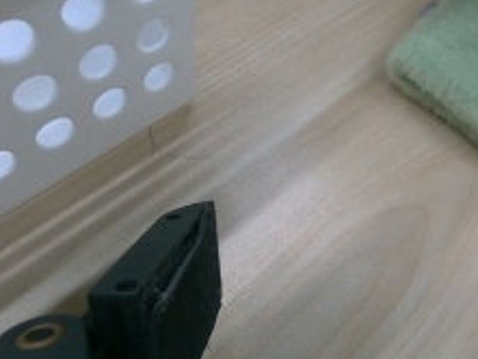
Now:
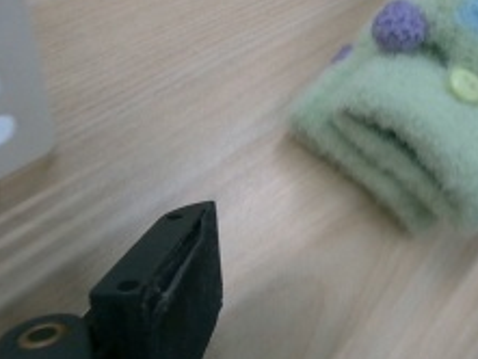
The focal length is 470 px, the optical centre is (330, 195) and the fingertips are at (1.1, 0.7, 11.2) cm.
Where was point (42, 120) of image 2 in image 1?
[188, 71]
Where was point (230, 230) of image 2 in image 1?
[338, 167]
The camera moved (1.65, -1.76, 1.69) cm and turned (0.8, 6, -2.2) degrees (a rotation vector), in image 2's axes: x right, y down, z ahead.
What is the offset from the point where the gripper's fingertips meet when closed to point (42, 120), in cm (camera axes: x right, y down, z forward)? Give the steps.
Match in image 1: (188, 71)
Lens distortion: small
With the camera's turn undone = (188, 71) rotated by (-0.8, -6, 2.2) degrees = (138, 67)
Disparity in x = 138 - 42 = 96 px
Pixels from centre = 138 - 330 = -192 px
Depth = (focal length · move right - pixels from centre · move ahead) / disparity = (470 · 1.65 - (-192) · 1.69) / 96 = (775.5 - (-324.48)) / 96 = 1099.98 / 96 = 11.5 cm
Right of the camera = (x - centre x) · depth / focal length = (42 - 330) · 11.5 / 470 = -7.0 cm
Down from the camera = (y - centre y) · depth / focal length = (120 - 195) · 11.5 / 470 = -1.8 cm
From the fingertips = (right, down, depth) - fingertips = (-7.0, -1.8, 11.5) - (1.1, 0.7, 11.2) = (-8.1, -2.5, 0.3) cm
Between the fingers? no
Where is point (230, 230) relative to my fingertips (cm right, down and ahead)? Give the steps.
Match in image 1: (338, 167)
Lens distortion: small
With the camera's turn undone = (338, 167) rotated by (-0.8, -6, 2.2) degrees = (290, 173)
Disparity in x = 290 - 230 = 60 px
Pixels from centre = 290 - 330 = -40 px
Depth = (focal length · move right - pixels from centre · move ahead) / disparity = (470 · 1.65 - (-40) · 1.69) / 60 = (775.5 - (-67.6)) / 60 = 843.1 / 60 = 14.1 cm
Right of the camera = (x - centre x) · depth / focal length = (230 - 330) · 14.1 / 470 = -3.0 cm
Down from the camera = (y - centre y) · depth / focal length = (230 - 195) · 14.1 / 470 = 1.1 cm
From the fingertips = (right, down, depth) - fingertips = (-3.0, 1.1, 14.1) - (1.1, 0.7, 11.2) = (-4.1, 0.4, 2.9) cm
Between the fingers? no
